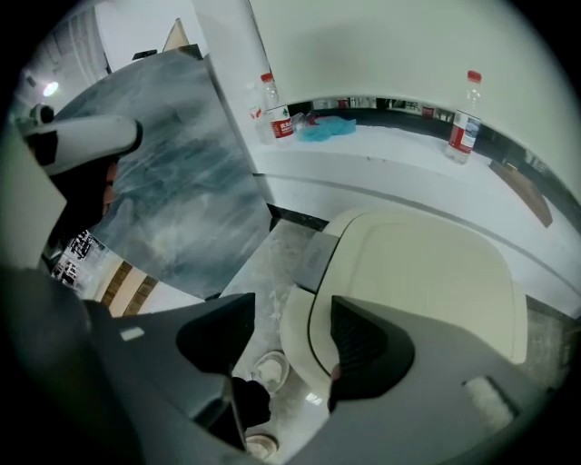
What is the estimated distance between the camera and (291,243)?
24.19 inches

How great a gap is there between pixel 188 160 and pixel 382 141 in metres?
0.54

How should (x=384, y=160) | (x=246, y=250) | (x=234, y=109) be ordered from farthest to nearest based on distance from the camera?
1. (x=246, y=250)
2. (x=234, y=109)
3. (x=384, y=160)

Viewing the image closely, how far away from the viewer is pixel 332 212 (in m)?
0.48

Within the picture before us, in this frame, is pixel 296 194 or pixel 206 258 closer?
pixel 206 258

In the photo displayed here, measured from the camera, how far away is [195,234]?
15.01 inches

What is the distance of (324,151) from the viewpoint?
12.67 inches

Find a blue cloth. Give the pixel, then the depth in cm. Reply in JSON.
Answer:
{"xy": [327, 131], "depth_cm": 37.1}

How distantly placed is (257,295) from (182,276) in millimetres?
282

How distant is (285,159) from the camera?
406 millimetres

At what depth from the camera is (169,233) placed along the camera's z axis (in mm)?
312

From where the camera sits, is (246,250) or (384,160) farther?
(246,250)

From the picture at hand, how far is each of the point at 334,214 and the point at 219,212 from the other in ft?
1.33

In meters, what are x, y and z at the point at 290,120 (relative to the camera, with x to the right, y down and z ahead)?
(-0.005, -0.322, 0.345)

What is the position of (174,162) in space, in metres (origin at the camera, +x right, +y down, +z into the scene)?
(-0.306, -0.174, 0.272)

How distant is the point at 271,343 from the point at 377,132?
31.39 inches

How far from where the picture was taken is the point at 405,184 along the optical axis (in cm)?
25.6

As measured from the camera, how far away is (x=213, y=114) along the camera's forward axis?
0.986 feet
